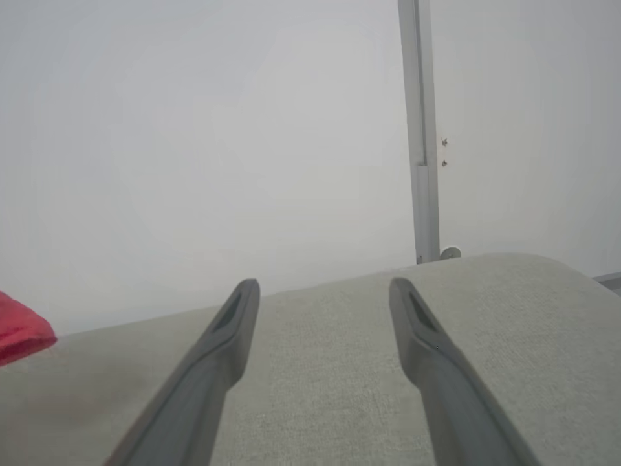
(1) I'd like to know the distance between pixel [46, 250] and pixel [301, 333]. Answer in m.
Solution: It comes to 0.497 meters.
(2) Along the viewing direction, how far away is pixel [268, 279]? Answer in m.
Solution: The depth is 0.602 meters.
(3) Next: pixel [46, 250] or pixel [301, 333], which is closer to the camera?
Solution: Pretty sure it's pixel [301, 333].
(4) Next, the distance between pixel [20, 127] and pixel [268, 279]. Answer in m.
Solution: Somewhere around 0.456 meters.
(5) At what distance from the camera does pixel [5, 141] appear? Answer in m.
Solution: Roughly 0.484 meters from the viewpoint.
